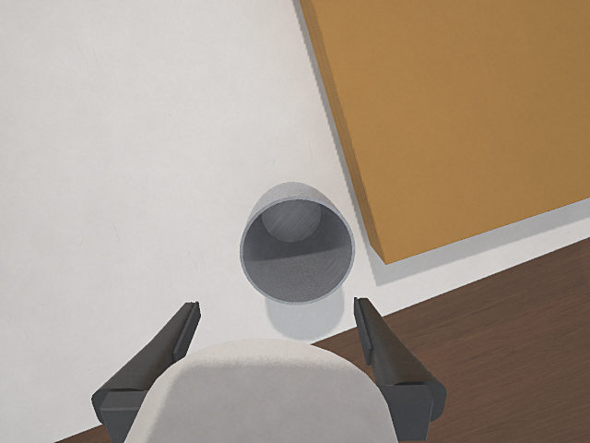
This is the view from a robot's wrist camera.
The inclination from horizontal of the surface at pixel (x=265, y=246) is 83 deg.
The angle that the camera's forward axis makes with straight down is 16 deg.
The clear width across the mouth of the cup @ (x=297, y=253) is 55 millimeters.
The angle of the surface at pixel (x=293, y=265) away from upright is 5 deg.
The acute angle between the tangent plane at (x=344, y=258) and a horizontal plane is 90 deg.
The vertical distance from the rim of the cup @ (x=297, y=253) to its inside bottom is 78 millimeters.
